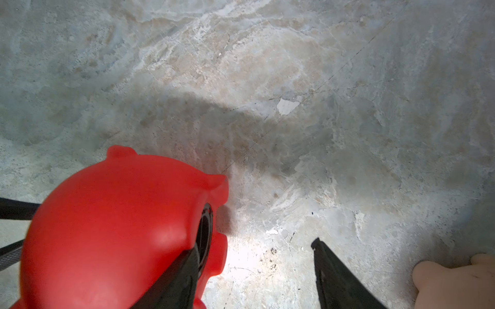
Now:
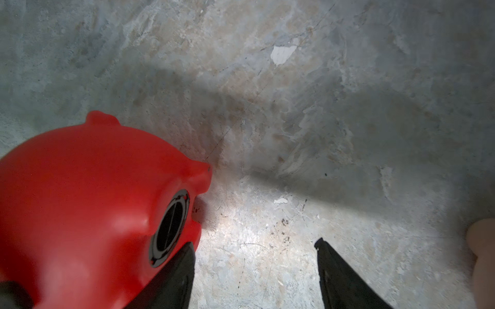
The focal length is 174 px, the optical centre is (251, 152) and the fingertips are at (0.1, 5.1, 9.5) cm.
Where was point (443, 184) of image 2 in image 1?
[399, 231]
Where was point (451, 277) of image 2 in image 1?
[399, 305]
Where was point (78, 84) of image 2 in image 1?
[81, 93]
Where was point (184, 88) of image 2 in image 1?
[194, 119]
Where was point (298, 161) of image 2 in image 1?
[291, 199]
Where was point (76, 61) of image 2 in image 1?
[82, 71]
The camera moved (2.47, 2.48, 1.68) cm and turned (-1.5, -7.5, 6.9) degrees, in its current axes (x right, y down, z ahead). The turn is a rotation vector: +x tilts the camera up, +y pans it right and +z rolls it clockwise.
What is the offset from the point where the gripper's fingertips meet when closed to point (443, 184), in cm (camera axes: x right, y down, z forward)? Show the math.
Match in image 1: (399, 231)
Lens distortion: small, but non-square pixels can throw off triangulation
Depth by eye ≈ 12.8 cm
Right of the camera ≈ 14.1 cm
Down from the camera ≈ 2.2 cm
From the fingertips = (right, down, depth) - fingertips = (14.1, 2.2, 12.8) - (0.1, 5.1, 9.5) = (14.0, -2.9, 3.3) cm
Between the fingers? no
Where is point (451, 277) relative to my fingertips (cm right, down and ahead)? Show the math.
Match in image 1: (399, 305)
Lens distortion: small, but non-square pixels can throw off triangulation
Depth by eye ≈ 13.0 cm
Right of the camera ≈ 15.0 cm
Down from the camera ≈ 8.8 cm
From the fingertips = (right, down, depth) - fingertips = (15.0, 8.8, 13.0) - (0.1, 5.1, 9.5) = (14.9, 3.7, 3.5) cm
Between the fingers? no
